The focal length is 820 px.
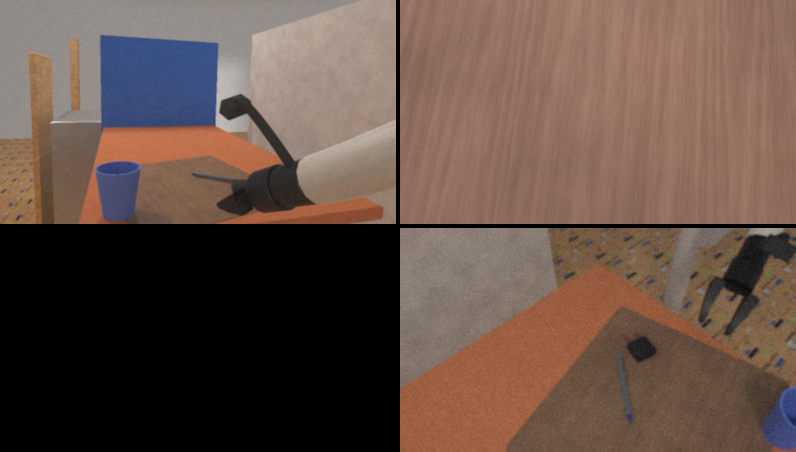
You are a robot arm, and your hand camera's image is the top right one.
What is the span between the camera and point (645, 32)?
0.742 ft

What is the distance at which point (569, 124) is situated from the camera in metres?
0.211

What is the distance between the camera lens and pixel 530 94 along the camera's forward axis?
0.695 ft

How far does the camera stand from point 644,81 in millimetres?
220

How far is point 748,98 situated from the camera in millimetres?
225

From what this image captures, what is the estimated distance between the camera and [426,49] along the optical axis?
210 millimetres

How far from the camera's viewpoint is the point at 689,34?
0.229 m
